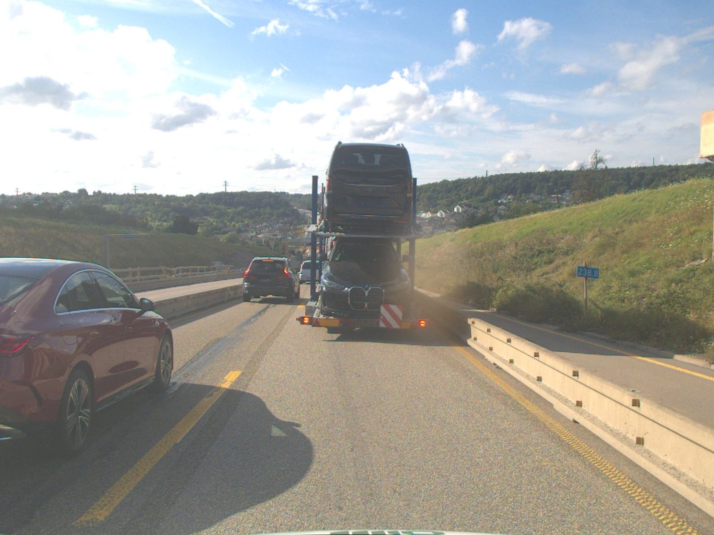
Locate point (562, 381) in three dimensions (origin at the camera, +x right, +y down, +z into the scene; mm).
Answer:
(2258, 1199, 7970)

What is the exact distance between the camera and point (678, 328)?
1308cm

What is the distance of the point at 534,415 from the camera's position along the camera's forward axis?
7351mm

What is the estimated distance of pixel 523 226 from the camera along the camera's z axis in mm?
68028

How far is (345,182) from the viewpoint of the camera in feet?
47.1

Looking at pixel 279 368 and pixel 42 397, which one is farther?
pixel 279 368

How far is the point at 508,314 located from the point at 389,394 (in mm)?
13598

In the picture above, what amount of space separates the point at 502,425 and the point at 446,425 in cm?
53

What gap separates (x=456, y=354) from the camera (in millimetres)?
12064

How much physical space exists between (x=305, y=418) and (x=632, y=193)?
46.5 meters

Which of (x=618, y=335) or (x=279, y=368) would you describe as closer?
(x=279, y=368)

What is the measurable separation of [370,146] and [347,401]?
7488mm

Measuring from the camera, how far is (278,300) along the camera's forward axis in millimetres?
28050

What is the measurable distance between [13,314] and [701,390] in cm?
781

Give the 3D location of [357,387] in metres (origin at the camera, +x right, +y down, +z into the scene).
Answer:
(0.01, 1.40, 8.87)

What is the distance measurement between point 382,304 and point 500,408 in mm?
5907

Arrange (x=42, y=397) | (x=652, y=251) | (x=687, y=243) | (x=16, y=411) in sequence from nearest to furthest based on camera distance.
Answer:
(x=16, y=411)
(x=42, y=397)
(x=687, y=243)
(x=652, y=251)

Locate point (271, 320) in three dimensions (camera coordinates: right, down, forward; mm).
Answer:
(-2202, 1298, 18569)

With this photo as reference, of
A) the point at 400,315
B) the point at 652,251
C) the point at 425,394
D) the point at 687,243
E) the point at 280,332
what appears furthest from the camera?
the point at 652,251

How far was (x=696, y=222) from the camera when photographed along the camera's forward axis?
25146 mm

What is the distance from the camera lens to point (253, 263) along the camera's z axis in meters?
25.9

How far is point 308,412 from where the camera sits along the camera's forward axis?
7.35 meters

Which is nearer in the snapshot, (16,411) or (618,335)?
(16,411)
